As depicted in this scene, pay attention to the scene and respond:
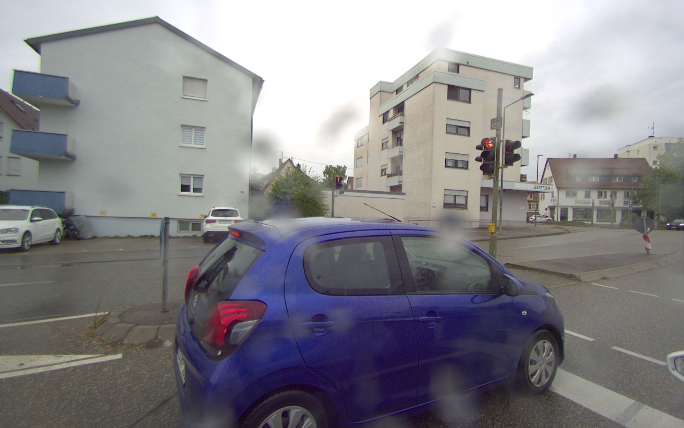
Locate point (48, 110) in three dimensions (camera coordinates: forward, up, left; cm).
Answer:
(1745, 509, 1474)

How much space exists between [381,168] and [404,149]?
5663mm

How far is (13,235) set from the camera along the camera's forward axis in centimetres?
1102

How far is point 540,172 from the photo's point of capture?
7551 centimetres

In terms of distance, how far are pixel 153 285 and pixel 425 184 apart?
69.5 ft

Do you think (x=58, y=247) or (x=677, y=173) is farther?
(x=677, y=173)

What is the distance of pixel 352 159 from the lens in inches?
2048

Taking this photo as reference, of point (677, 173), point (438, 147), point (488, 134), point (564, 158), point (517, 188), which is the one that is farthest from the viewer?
point (564, 158)

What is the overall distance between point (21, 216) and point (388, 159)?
29.7 meters

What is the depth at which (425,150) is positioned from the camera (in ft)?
98.2

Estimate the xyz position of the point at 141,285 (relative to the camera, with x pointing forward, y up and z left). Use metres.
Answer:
(18.88, -3.54, 10.91)

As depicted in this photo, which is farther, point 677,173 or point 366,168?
point 677,173

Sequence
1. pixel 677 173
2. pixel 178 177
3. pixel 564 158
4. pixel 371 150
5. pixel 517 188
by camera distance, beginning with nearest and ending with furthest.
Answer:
pixel 178 177
pixel 517 188
pixel 371 150
pixel 677 173
pixel 564 158

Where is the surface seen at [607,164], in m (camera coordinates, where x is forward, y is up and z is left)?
(69.05, 9.91, -51.76)

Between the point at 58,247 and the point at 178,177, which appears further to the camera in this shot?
the point at 178,177

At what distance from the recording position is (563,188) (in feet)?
223

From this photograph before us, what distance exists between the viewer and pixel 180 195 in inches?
770

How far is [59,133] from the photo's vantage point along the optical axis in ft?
54.8

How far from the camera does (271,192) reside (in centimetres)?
1812

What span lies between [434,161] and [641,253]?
18.6 meters

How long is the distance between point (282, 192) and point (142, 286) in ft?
30.0

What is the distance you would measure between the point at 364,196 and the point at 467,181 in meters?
14.2

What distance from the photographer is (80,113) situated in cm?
1793
